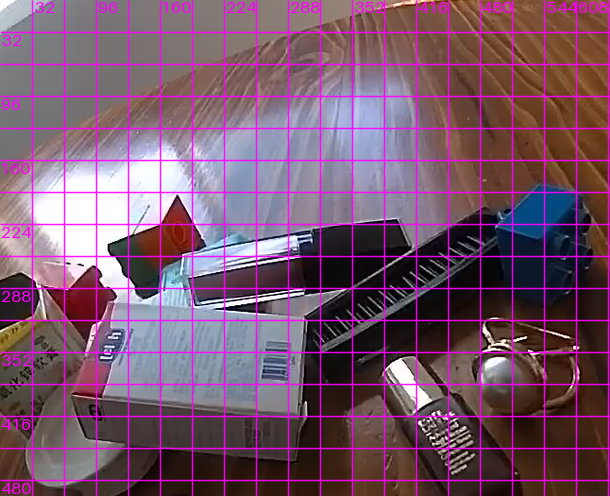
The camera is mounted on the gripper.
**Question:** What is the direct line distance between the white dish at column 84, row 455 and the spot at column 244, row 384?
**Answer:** About 0.074 m, straight-line.

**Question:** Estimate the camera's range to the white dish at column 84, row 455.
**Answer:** Close to 0.196 m.

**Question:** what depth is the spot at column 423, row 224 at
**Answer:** Somewhere near 0.268 m.

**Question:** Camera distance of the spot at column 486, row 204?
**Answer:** Looks like 0.264 m.

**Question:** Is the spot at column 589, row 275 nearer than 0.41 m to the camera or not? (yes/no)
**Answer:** yes

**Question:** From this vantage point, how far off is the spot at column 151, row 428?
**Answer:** 0.178 m, roughly.

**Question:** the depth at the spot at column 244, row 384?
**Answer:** Maybe 0.178 m.

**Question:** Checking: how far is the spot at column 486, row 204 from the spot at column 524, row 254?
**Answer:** That's roughly 0.077 m.

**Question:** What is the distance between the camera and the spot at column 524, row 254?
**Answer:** Roughly 0.191 m.

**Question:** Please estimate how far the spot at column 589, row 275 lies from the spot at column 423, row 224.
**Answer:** It's about 0.087 m.

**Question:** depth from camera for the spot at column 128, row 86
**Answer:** It's 1.355 m away.

